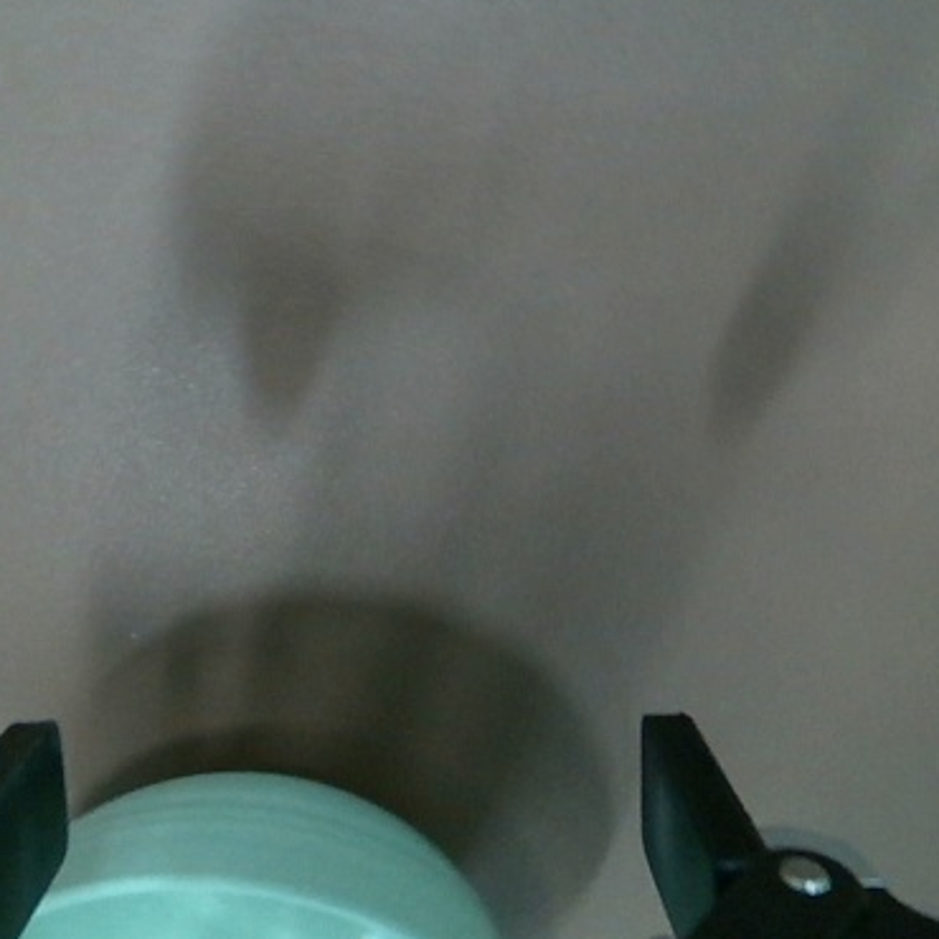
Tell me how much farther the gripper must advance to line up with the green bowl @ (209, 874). 0.8 cm
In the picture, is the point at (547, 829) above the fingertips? no
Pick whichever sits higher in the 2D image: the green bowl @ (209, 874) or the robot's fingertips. the robot's fingertips
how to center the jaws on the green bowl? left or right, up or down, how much 2.7 cm to the left, 3.1 cm down
